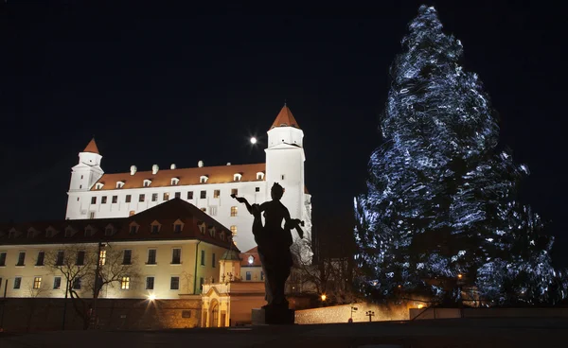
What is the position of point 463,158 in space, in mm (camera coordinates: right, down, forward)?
(8343, -726, 22906)

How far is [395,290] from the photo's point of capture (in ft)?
78.2

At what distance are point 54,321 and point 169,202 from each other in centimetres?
1754

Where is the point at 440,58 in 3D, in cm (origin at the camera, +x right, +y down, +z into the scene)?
(814, -603, 2559)

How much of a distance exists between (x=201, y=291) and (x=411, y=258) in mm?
30258

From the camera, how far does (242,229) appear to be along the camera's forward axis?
253 feet

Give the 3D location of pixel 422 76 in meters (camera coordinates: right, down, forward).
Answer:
(7.25, -5.12, 25.75)

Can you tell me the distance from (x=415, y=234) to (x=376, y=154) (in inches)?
196

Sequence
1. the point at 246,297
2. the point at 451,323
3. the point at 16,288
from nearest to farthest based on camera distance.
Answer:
the point at 451,323
the point at 246,297
the point at 16,288

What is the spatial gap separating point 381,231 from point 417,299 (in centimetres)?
373

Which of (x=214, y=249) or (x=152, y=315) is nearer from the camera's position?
(x=152, y=315)

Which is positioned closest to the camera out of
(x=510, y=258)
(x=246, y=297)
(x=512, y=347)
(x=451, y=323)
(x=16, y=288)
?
(x=512, y=347)

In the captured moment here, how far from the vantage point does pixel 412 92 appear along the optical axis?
2552cm

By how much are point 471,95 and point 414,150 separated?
12.7 ft

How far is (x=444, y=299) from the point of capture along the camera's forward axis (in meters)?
21.8

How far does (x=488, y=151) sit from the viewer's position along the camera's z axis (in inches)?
912

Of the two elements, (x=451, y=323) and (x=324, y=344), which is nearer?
(x=324, y=344)

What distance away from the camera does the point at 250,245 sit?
247 ft

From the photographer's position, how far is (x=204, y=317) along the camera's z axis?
1689 inches

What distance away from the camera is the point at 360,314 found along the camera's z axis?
1126 inches

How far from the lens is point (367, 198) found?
25.8 metres

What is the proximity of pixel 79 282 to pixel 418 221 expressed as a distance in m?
38.5

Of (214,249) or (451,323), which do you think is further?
(214,249)
